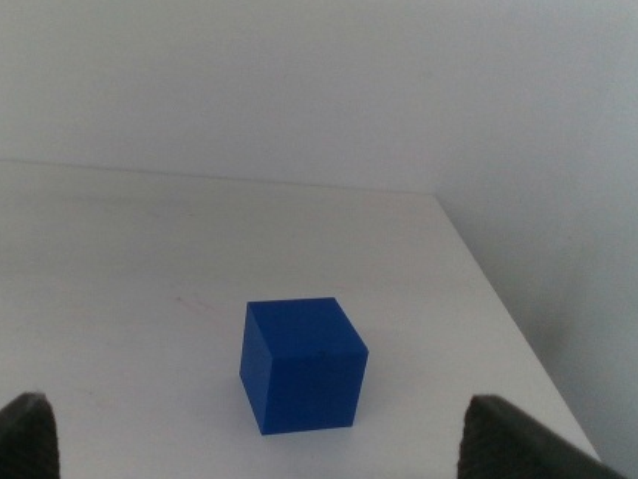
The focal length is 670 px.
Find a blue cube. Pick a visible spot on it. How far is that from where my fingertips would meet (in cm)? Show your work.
Where the fingertips would meet: at (264, 437), depth ≈ 11.9 cm
Blue cube: at (302, 362), depth ≈ 32.7 cm
Ahead = object depth - fingertip depth = 32.7 - 11.9 = 20.8 cm
Right of the fingertips ≈ 3.0 cm
Down from the fingertips ≈ 1.9 cm
Total distance = sqrt(ahead^2 + right^2 + down^2) = sqrt(20.8^2 + 3.0^2 + 1.9^2) = 21.1 cm
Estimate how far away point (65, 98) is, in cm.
61.6
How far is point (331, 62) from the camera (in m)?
0.596
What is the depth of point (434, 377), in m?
0.407
